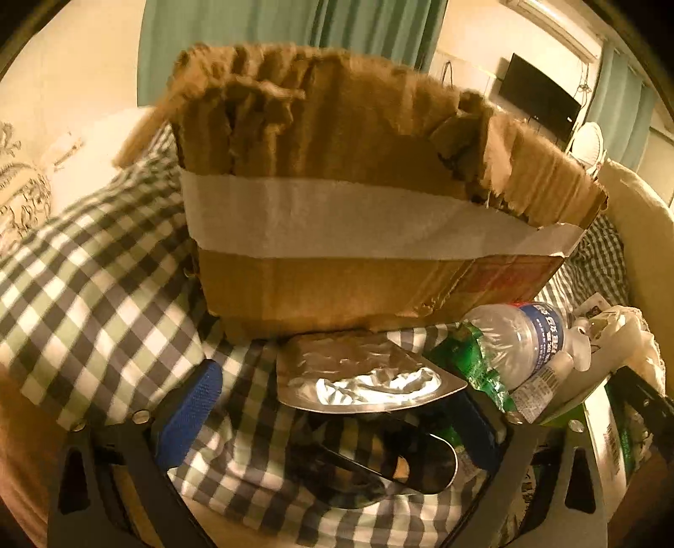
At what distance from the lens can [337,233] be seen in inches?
3.06

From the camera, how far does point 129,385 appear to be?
0.081m

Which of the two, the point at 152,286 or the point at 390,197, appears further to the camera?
the point at 152,286

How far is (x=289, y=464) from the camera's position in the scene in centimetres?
10.7

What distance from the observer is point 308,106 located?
0.147 feet

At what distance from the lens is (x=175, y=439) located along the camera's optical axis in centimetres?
6.1

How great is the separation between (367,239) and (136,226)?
0.407ft

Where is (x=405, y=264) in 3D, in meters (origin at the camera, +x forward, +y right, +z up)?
(0.096, 0.030, 0.009)

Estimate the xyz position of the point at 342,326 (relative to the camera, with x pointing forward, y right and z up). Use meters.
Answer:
(0.132, 0.008, -0.019)

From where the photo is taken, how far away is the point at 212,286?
92 mm

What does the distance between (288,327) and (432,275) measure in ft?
0.238

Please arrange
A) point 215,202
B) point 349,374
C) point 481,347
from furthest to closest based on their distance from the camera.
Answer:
point 481,347 > point 349,374 > point 215,202

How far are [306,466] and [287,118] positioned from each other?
13.7 cm

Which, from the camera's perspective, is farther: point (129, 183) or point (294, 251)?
point (129, 183)

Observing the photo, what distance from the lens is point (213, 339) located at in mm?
142

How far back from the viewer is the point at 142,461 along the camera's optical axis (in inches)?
1.69

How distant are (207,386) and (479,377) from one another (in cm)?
13.1

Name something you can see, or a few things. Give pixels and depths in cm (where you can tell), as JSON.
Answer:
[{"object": "checked bed cover", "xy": [97, 295]}, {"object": "green wrapper", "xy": [476, 358], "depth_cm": 11.9}, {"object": "crumpled silver foil pouch", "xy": [362, 380], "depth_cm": 9.2}, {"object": "clear water bottle", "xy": [527, 342]}, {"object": "torn cardboard box", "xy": [337, 190], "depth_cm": 6.5}]
